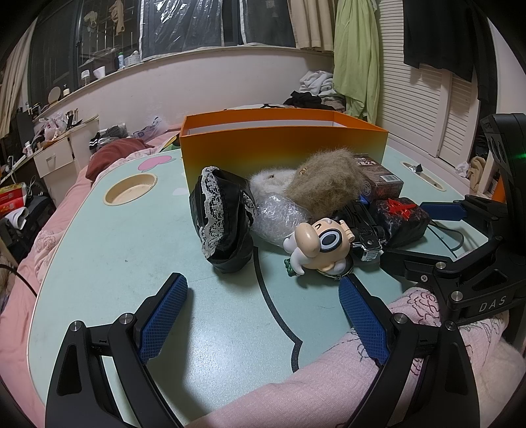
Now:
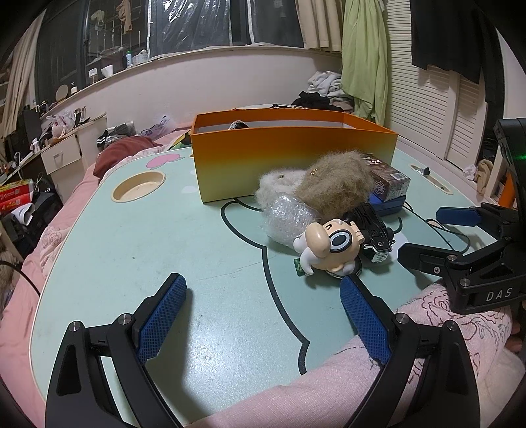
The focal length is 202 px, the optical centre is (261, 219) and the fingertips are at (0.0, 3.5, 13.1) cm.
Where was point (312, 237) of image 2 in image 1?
[301, 237]
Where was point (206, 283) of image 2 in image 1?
[198, 285]
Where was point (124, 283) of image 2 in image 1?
[117, 286]
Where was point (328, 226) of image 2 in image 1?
[317, 225]
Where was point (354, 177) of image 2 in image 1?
[343, 174]
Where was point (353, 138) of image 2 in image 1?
[344, 137]
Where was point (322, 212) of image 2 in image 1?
[312, 210]
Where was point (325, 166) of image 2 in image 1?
[315, 164]
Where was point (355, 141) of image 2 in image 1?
[346, 140]
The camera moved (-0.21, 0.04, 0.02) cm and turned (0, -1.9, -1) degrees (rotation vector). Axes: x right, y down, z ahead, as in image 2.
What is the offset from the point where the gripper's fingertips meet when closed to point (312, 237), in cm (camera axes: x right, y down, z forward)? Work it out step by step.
Same point in image 1: (301, 237)
Lens distortion: small
With the camera's turn undone = (301, 237) rotated by (0, 1.9, 1) degrees = (308, 238)
Parallax in x = 308 - 312 = -4 px, too small to triangulate
Estimated depth ≈ 10.5 cm
Right of the camera = (x - centre x) * depth / focal length = (312 - 261) * 10.5 / 202 = 2.7 cm
Down from the camera = (y - centre y) * depth / focal length = (237 - 219) * 10.5 / 202 = 0.9 cm
Offset = (right, down, depth) - fingertips = (2.7, 0.9, 10.5) - (0.0, 3.5, 13.1) = (2.7, -2.6, -2.6) cm
Would the fingertips close on that exact spot? no
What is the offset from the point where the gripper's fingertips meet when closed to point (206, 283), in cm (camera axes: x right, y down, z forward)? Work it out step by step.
Same point in image 1: (198, 285)
Lens distortion: small
With the camera's turn undone = (198, 285) rotated by (0, 1.9, 1) degrees = (204, 283)
Parallax in x = 204 - 206 = -2 px, too small to triangulate
Estimated depth ≈ 12.3 cm
Right of the camera ≈ -3.6 cm
Down from the camera ≈ 4.2 cm
Offset = (right, down, depth) - fingertips = (-3.6, 4.2, 12.3) - (0.0, 3.5, 13.1) = (-3.6, 0.7, -0.8) cm
Would the fingertips close on that exact spot? maybe
